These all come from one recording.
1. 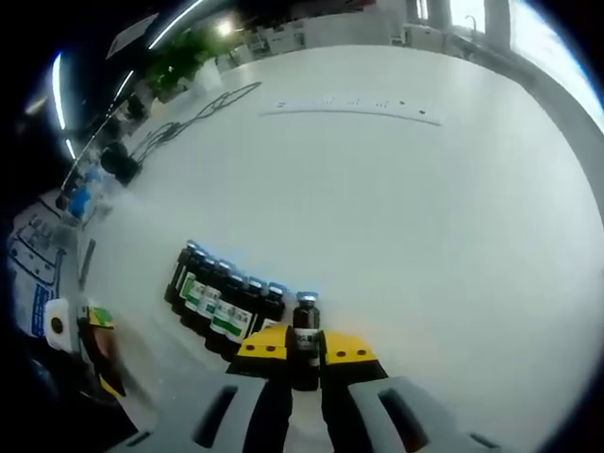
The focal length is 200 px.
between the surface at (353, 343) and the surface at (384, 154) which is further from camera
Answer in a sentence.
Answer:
Looking at the surface at (353, 343) and the surface at (384, 154), the one further back is the surface at (384, 154).
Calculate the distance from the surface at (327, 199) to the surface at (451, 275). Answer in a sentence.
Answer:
The estimated distance from the surface at (451, 275) to the surface at (327, 199) is 0.124 m.
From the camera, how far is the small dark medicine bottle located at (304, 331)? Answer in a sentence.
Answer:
The small dark medicine bottle located at (304, 331) sits 0.106 m from the camera.
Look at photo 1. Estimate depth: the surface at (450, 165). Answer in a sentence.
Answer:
Looking through the camera, the surface at (450, 165) is about 0.163 m away.
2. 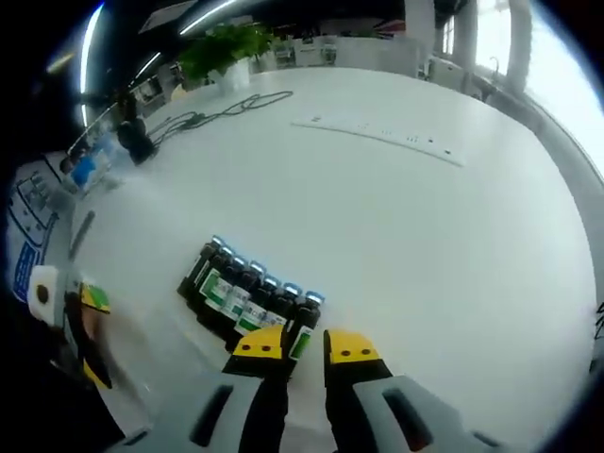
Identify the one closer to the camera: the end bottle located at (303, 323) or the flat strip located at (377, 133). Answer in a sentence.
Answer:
Between the flat strip located at (377, 133) and the end bottle located at (303, 323), the nearer to the camera turns out to be the end bottle.
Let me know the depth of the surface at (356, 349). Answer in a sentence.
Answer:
The surface at (356, 349) appears at a camera distance of 0.079 m.
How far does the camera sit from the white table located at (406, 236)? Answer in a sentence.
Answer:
Along the camera's viewing axis, the white table located at (406, 236) is 0.170 m out.
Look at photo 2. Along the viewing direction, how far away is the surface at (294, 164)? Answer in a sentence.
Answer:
Looking through the camera, the surface at (294, 164) is about 0.247 m away.
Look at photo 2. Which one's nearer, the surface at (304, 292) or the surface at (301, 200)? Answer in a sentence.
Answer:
The surface at (304, 292) and the surface at (301, 200) differ in depth, and the closer of them is the surface at (304, 292).
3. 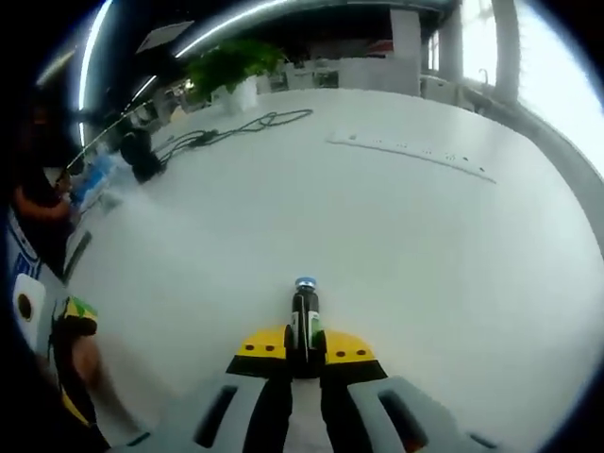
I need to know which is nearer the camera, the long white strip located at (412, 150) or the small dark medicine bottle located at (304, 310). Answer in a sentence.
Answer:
Comparing how far the long white strip located at (412, 150) and the small dark medicine bottle located at (304, 310) are from the camera, the nearer is the small dark medicine bottle.
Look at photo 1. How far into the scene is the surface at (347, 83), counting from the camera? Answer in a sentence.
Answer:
The surface at (347, 83) lies at roughly 0.294 m from the camera.
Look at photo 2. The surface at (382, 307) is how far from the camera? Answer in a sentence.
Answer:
Seen from the camera, the surface at (382, 307) lies at a depth of 0.139 m.
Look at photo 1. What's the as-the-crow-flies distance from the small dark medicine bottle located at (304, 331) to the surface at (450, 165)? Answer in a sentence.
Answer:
Between the small dark medicine bottle located at (304, 331) and the surface at (450, 165), the distance is 0.202 m.
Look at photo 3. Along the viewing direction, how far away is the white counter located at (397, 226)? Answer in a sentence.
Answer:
The camera depth at the white counter located at (397, 226) is 0.174 m.
